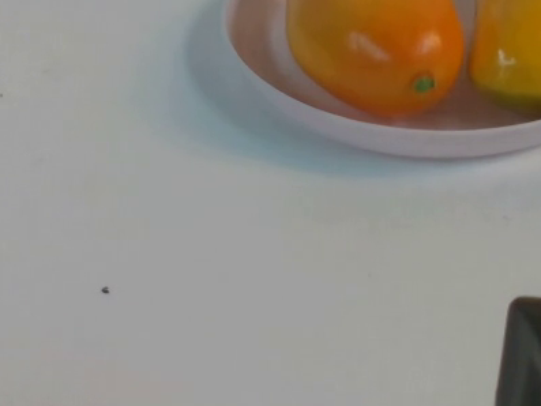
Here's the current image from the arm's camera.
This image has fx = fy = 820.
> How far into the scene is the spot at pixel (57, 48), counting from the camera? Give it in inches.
15.7 in.
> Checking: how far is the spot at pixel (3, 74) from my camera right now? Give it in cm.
Looks like 38.6 cm.
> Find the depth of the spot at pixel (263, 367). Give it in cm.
About 25.9 cm.
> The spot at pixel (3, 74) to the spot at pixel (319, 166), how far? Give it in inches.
Approximately 6.5 in.
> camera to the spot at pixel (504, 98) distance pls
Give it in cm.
Roughly 31.8 cm from the viewpoint.
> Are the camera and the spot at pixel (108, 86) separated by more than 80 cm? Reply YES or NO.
NO
